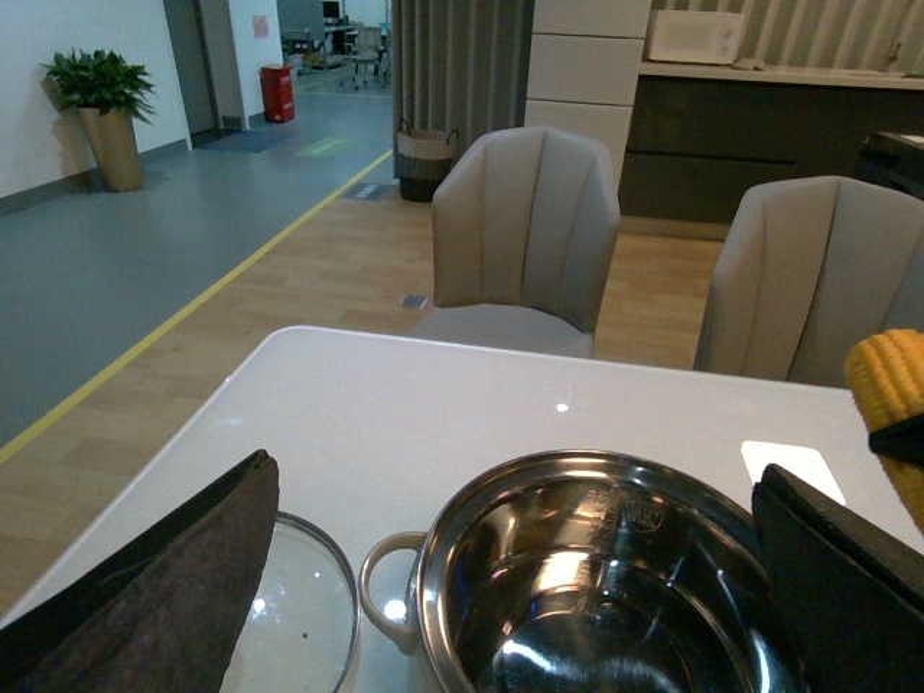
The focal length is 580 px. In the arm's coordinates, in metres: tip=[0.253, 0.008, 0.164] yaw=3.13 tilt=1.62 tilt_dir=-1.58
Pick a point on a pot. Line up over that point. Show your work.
Pot: pixel (575, 571)
Going straight down, the gripper lands: below the image
Offset right in the image ≈ 0.084 m
Offset up in the image ≈ 0.227 m
Image right, in the arm's axes = (cos(yaw), sin(yaw)) = (cos(3.13), sin(3.13)) = (-1.000, 0.012)
Image up, in the arm's axes = (-sin(yaw), cos(yaw)) = (-0.012, -1.000)
Move = offset right × image right + offset up × image up = 0.084 × (-1.000, 0.012) + 0.227 × (-0.012, -1.000) = (-0.087, -0.226) m
Goal = tip + move = (0.253, 0.008) + (-0.087, -0.226) = (0.166, -0.218) m
Distance to move = √((-0.087)² + (-0.226)²) = 0.242 m
Lined up to begin with (within 0.02 m)? 0.242 ≥ 0.02, so no
